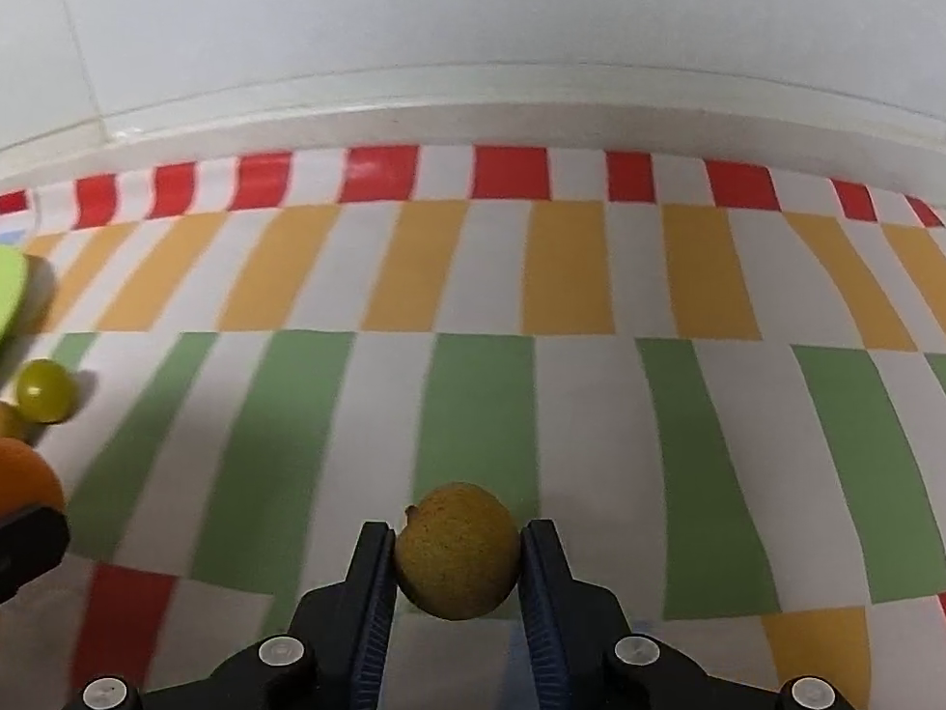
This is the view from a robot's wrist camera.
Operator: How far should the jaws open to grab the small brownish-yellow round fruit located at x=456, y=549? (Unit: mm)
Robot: approximately 23 millimetres
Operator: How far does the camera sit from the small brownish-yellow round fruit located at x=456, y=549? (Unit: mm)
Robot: approximately 104 millimetres
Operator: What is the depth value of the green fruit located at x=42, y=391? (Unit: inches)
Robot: approximately 8.0 inches
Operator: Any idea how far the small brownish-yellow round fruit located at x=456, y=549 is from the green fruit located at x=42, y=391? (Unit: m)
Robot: approximately 0.199 metres
